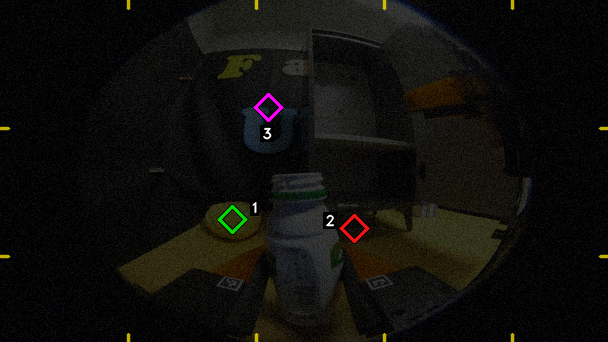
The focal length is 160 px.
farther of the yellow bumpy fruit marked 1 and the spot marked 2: spot marked 2
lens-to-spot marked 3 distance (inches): 31
